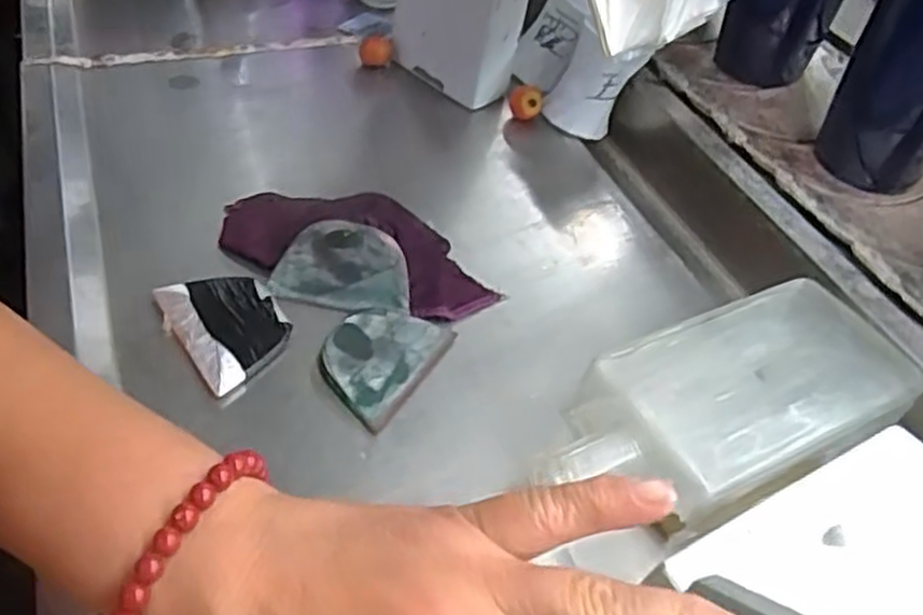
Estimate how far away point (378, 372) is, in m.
0.462
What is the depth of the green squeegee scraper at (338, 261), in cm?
50.0
